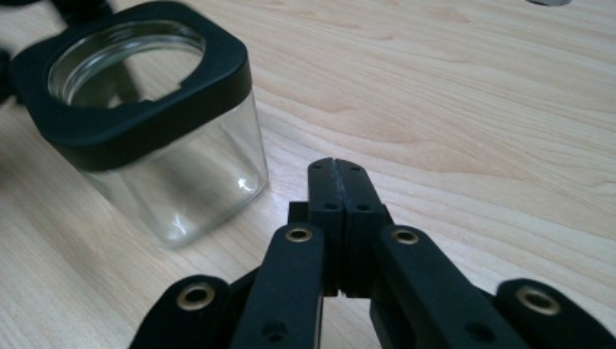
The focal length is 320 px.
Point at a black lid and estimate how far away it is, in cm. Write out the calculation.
Location: (100, 137)
Edges: (37, 126), (226, 32)
Size in the image = sqrt((226 - 37)**2 + (126 - 32)**2) = 211 px
Real size ~ 6.6 cm
Depth = focal length * real size / size in the image = 320 * 6.6 / 211 = 10.0 cm
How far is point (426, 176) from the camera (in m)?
0.179
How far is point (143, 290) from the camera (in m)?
0.145
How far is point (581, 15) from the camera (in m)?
0.279
